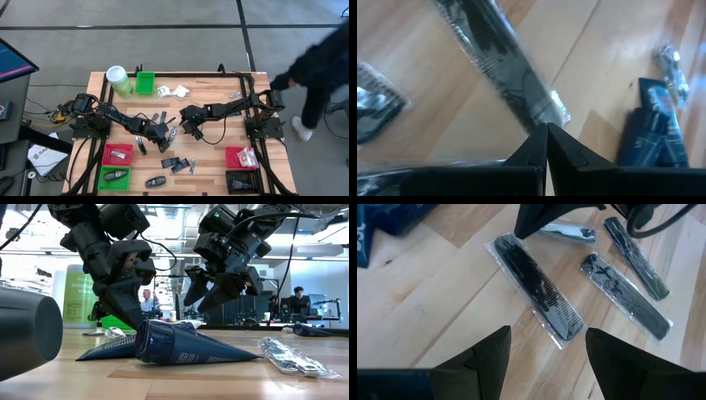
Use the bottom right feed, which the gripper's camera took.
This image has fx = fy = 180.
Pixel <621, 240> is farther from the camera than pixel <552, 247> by 3.1 cm.
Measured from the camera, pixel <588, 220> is 23.2 cm away.
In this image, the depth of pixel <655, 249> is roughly 24.7 cm.
